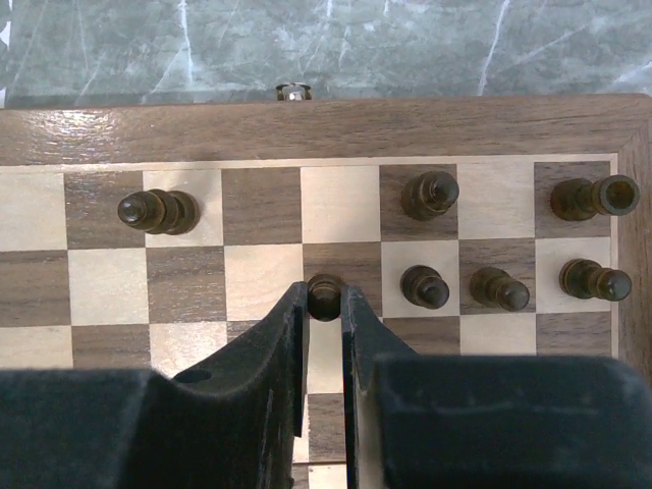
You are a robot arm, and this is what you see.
please estimate depth for point (x=199, y=169)
Use cm. A rough figure will do. -> Approx. 17 cm.
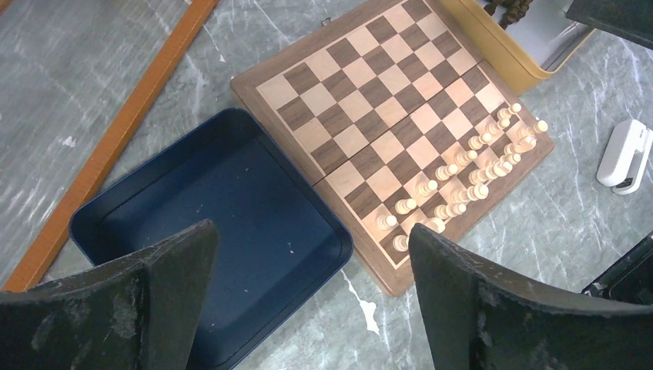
please estimate depth for point (x=460, y=309)
Use cm. A rough figure will do. -> Approx. 9 cm.
